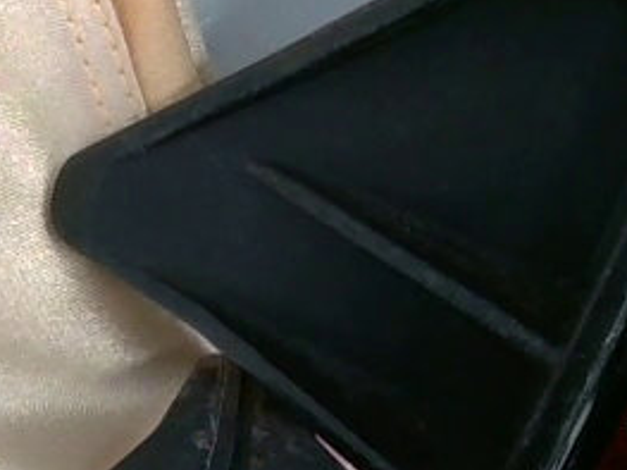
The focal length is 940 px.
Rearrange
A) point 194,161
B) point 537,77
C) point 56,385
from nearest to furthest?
point 537,77 → point 194,161 → point 56,385

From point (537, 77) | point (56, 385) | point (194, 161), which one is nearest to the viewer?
point (537, 77)

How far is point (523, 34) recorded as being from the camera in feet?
0.320

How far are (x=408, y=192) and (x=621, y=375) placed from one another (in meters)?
0.030

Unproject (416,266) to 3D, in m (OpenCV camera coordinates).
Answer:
(0.012, 0.004, 0.106)

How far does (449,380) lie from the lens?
0.105 m

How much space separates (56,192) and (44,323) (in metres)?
0.021

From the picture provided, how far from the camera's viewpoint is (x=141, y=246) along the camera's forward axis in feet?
0.411

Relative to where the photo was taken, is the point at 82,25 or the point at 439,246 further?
the point at 82,25

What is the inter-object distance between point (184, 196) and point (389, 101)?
0.103 feet

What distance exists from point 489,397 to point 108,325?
0.067m

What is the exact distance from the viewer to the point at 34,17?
131 mm

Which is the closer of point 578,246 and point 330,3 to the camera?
point 578,246

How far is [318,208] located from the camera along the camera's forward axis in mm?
112

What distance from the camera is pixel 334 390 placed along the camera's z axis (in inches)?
4.39

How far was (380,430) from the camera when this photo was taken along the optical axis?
0.348 ft

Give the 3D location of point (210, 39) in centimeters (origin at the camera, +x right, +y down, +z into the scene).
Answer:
(-1.7, -3.3, 15.7)

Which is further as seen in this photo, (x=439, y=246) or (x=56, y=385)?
(x=56, y=385)

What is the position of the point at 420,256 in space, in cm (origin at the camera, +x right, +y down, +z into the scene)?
(1.2, 0.2, 10.6)

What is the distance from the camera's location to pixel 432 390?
10.6 cm

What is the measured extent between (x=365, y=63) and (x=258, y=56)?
2.28 inches

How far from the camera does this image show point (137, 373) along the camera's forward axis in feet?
0.492
